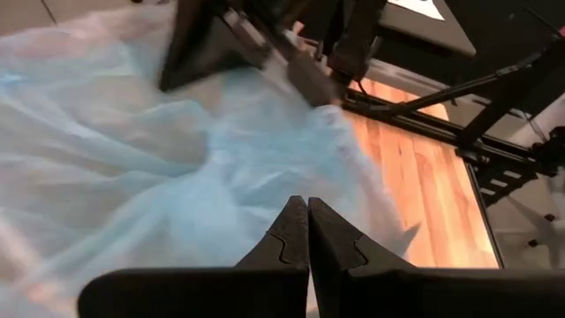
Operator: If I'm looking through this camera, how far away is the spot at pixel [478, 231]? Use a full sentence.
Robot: The spot at pixel [478, 231] has a depth from the camera of 58.3 cm.
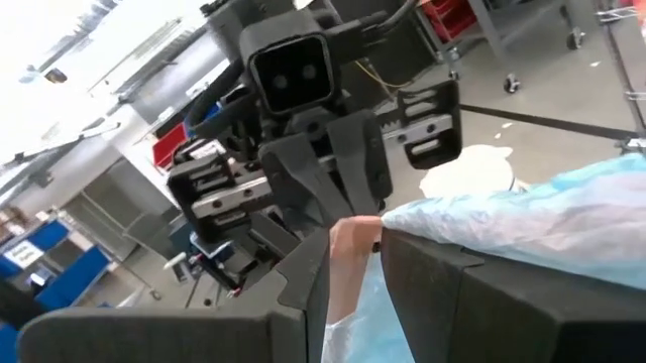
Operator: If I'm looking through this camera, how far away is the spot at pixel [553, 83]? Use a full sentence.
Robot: The spot at pixel [553, 83] has a depth from the camera of 237.1 cm.
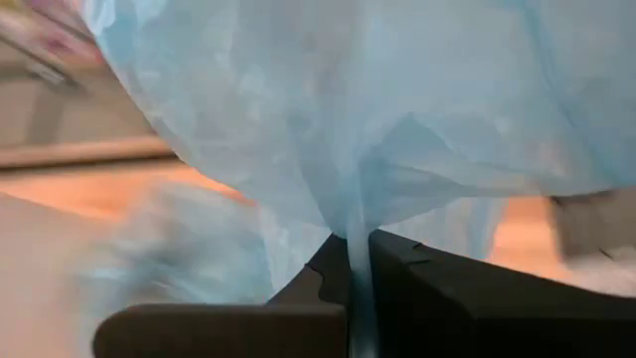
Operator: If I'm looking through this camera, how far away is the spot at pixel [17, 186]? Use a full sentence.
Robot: The spot at pixel [17, 186] has a depth from the camera of 54.7 cm.
